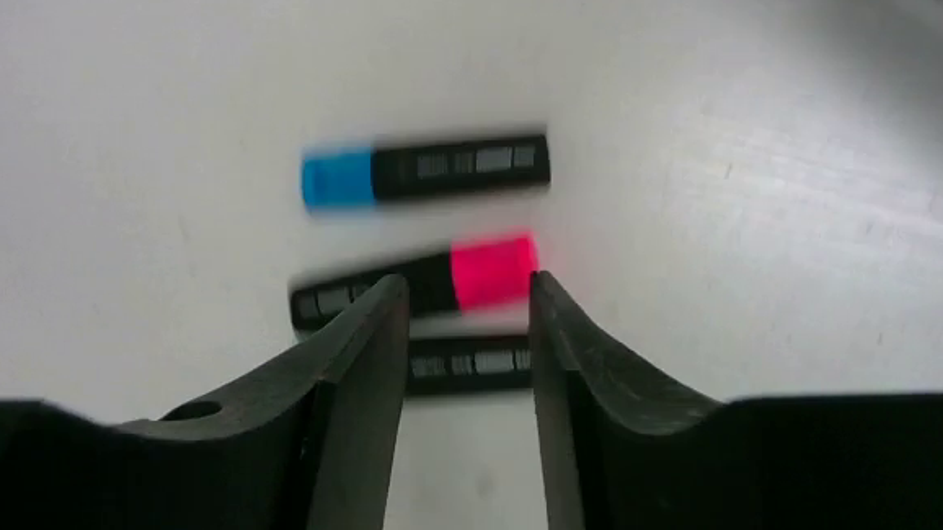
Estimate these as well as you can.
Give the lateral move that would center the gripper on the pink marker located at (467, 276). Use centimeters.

left: 0.4 cm

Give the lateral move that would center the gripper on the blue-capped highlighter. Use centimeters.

left: 2.3 cm

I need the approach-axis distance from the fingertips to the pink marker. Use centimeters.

roughly 5.8 cm

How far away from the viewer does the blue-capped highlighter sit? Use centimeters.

roughly 26.4 cm

